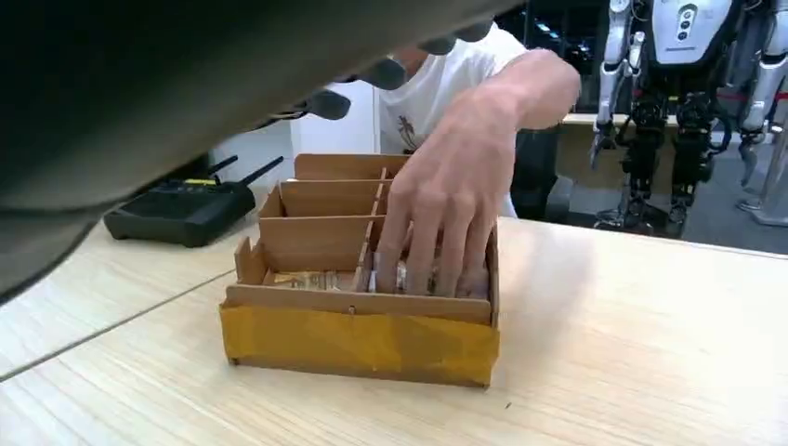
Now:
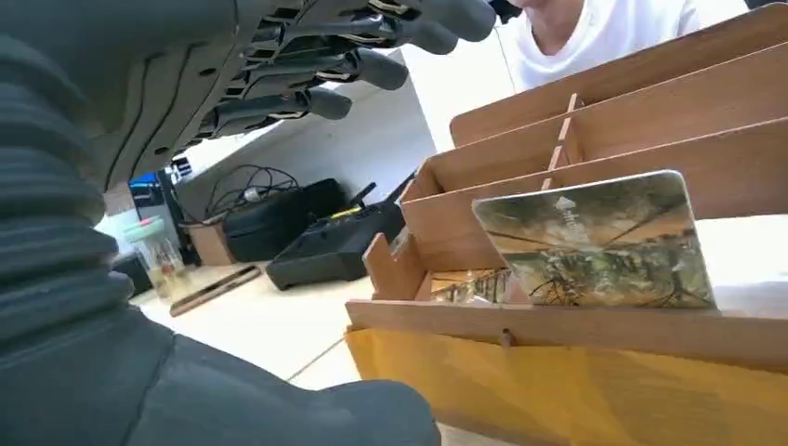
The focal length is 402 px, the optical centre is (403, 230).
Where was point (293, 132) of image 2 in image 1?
hidden
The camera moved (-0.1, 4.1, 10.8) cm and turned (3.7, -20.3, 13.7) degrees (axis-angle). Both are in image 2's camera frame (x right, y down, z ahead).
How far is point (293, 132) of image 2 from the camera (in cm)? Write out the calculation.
Match in image 1: hidden, so can't triangulate
Depth: about 86.4 cm
